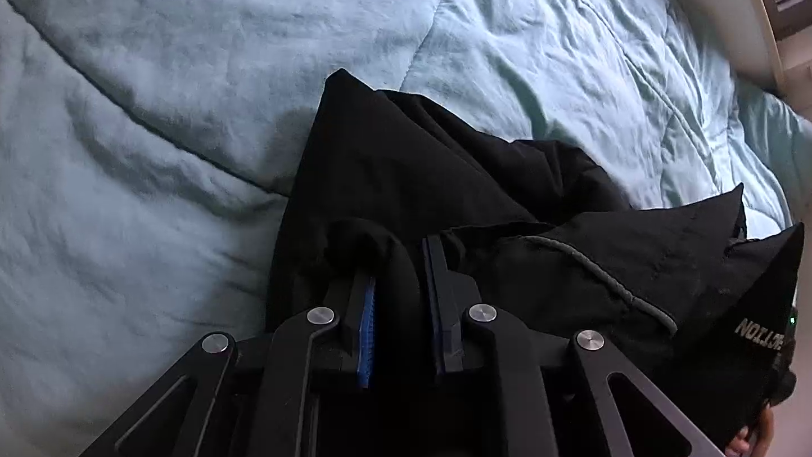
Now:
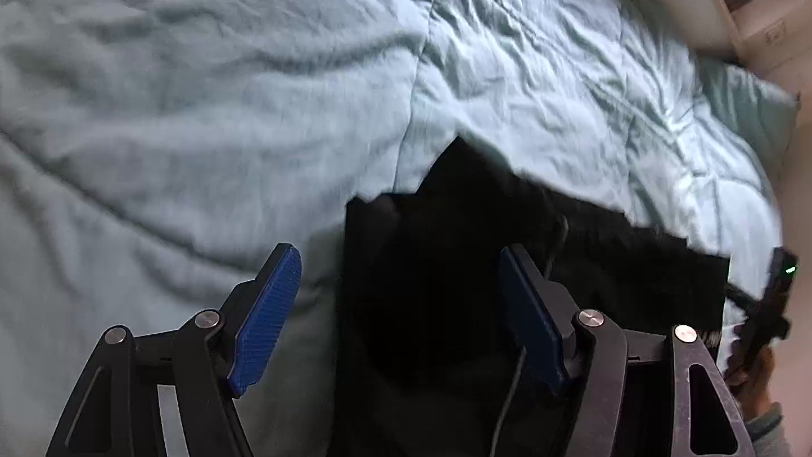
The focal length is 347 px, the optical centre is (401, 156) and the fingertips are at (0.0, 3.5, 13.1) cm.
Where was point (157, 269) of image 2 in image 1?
[84, 121]
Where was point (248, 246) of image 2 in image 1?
[195, 110]
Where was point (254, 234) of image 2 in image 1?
[206, 97]
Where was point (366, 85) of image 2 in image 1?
out of view
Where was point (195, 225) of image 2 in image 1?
[141, 75]
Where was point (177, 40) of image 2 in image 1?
out of view
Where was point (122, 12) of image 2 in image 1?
out of view
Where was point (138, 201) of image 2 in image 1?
[90, 42]
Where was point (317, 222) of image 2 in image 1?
[291, 104]
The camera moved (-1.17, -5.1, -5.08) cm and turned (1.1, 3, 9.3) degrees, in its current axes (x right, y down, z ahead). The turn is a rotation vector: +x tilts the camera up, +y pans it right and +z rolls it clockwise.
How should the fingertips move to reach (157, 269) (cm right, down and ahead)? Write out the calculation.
Same point in image 1: (84, 121)
Lens distortion: too large to triangulate
Depth by eye: about 14.6 cm
Right of the camera: about -13.2 cm
Down from the camera: about 6.1 cm
From the fingertips = (right, down, depth) - fingertips = (-13.2, 6.1, 14.6) - (0.0, 3.5, 13.1) = (-13.2, 2.6, 1.5) cm
Between the fingers? no
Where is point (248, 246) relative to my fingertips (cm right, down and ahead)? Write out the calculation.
Same point in image 1: (195, 110)
Lens distortion: too large to triangulate
Depth by eye: about 17.7 cm
Right of the camera: about -8.6 cm
Down from the camera: about 5.0 cm
From the fingertips = (right, down, depth) - fingertips = (-8.6, 5.0, 17.7) - (0.0, 3.5, 13.1) = (-8.6, 1.5, 4.6) cm
Between the fingers? no
